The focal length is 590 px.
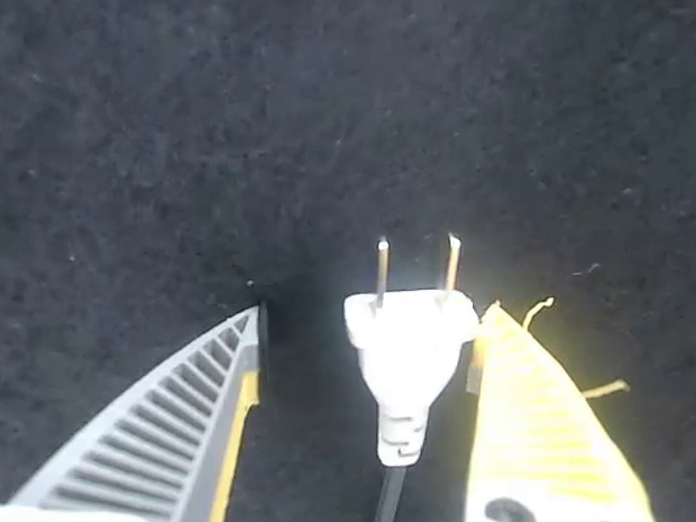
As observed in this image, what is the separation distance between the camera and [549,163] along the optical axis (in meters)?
0.118

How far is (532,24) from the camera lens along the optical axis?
10.6 centimetres

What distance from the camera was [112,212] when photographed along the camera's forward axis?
4.55 inches

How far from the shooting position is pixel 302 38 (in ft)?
0.341

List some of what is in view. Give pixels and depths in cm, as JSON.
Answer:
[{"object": "loose two-prong plug", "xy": [406, 345], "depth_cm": 11.5}]

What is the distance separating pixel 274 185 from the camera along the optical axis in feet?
0.381

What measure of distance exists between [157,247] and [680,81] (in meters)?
0.105

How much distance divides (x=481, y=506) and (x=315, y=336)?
6.2cm

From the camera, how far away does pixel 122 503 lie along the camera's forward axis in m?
0.079

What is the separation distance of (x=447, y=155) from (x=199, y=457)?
0.070 m

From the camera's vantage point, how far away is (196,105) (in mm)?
108

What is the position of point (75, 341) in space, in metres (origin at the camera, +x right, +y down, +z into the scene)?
(-0.059, 0.017, 0.127)

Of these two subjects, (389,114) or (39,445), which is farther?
(39,445)

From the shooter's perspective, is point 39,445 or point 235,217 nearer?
point 235,217

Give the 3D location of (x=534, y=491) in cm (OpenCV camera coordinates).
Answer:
(2.5, 3.0, 8.1)

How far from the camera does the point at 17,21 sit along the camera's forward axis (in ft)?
0.324

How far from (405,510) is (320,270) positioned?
0.243 feet
